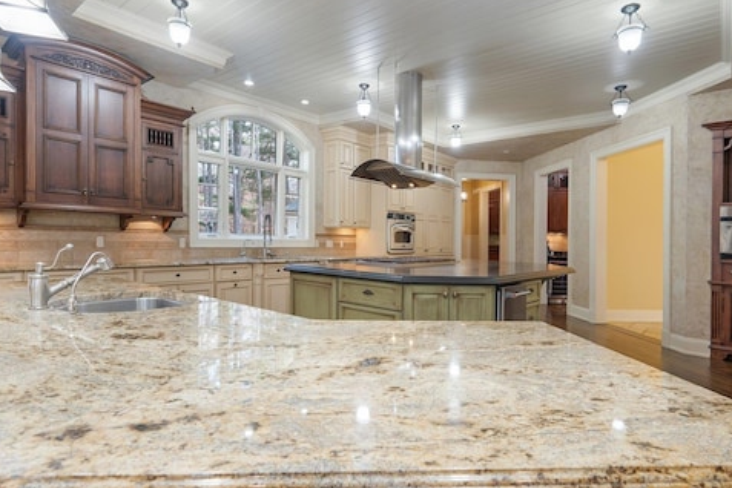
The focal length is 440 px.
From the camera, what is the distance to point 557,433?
61 centimetres

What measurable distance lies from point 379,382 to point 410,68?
398 centimetres

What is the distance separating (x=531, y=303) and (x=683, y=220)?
97.0 inches

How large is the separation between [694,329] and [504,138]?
3.38 m

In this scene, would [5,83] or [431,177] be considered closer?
[5,83]

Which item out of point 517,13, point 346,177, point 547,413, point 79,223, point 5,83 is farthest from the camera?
point 346,177

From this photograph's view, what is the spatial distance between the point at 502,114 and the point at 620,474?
5769mm

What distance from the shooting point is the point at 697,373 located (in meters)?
3.78

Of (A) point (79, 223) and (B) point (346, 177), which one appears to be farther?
(B) point (346, 177)

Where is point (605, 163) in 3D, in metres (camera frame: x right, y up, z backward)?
(3.28, 1.11, -5.95)

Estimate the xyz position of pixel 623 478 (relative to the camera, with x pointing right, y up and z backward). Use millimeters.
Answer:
(302, -273, -515)

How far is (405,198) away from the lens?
669cm

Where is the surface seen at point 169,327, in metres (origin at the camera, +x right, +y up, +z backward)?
(-0.58, -0.25, -1.31)

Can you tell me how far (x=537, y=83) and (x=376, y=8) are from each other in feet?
7.39

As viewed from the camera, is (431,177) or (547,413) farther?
(431,177)

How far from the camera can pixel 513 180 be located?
7.91 meters

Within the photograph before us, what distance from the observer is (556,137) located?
6254 mm

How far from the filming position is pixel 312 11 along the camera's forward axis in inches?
129

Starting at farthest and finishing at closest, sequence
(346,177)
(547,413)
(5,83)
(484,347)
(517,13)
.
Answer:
1. (346,177)
2. (517,13)
3. (5,83)
4. (484,347)
5. (547,413)

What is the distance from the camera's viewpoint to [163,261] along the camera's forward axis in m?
4.25

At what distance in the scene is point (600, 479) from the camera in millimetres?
514

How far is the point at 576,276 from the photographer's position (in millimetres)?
6492

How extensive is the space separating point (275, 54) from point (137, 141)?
149 cm
